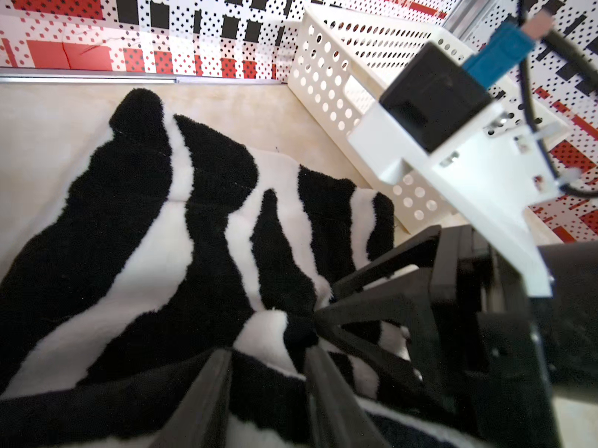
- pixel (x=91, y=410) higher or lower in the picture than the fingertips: Lower.
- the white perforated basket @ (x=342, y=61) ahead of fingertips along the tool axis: 9.0 inches.
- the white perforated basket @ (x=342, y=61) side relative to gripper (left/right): Right.
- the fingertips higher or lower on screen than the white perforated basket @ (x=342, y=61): Lower.
